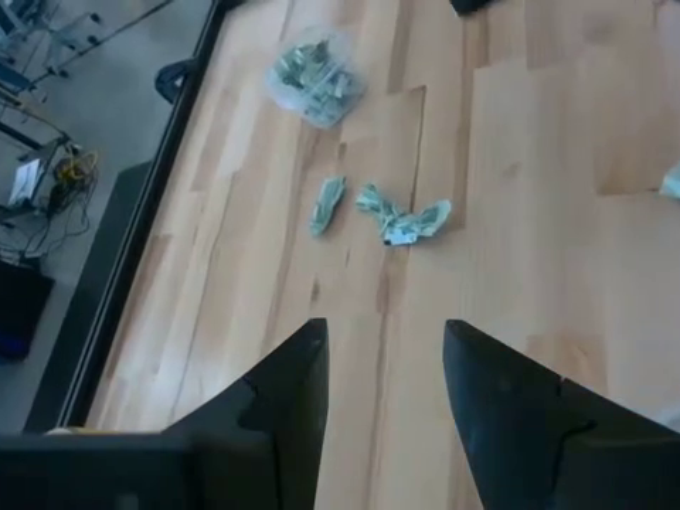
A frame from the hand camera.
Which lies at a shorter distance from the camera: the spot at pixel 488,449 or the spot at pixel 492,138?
the spot at pixel 488,449
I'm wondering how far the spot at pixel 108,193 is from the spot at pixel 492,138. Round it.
266 centimeters
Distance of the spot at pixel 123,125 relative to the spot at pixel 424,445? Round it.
305 centimeters
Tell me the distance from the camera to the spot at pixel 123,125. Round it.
284 centimeters
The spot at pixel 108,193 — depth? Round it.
259 centimeters
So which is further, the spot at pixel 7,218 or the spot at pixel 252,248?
the spot at pixel 7,218
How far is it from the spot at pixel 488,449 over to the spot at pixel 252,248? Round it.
39 centimeters
